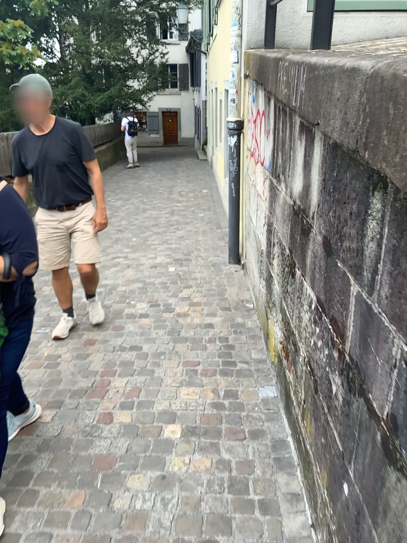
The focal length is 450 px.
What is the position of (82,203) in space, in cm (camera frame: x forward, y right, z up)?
(287, -76, 39)

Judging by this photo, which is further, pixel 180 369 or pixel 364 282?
pixel 180 369

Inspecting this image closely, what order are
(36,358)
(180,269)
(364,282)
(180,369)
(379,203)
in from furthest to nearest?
(180,269) → (36,358) → (180,369) → (364,282) → (379,203)

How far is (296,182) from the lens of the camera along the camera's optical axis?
1823 mm

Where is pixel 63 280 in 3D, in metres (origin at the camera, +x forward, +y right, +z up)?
(2.99, -0.91, -0.09)

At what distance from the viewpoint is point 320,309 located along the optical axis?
4.72 feet

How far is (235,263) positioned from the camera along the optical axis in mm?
4605

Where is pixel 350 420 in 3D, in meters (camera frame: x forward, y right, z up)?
(1.16, 0.37, -0.39)

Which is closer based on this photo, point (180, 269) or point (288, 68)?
point (288, 68)

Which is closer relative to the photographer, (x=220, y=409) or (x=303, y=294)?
(x=303, y=294)

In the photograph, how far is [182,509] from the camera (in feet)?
5.58

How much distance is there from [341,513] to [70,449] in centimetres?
127

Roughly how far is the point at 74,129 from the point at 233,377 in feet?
5.80

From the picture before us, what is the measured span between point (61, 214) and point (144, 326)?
98 centimetres

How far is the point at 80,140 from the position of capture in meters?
2.79

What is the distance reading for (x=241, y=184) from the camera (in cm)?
430

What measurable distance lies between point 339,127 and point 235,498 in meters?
1.42

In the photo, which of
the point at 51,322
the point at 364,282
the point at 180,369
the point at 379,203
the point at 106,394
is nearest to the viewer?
the point at 379,203

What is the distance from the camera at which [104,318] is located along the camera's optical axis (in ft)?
11.2

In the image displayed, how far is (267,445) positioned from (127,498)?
643 millimetres

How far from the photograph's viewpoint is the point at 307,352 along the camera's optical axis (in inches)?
64.4

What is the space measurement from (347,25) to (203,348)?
2.73m

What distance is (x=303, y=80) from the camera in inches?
52.7
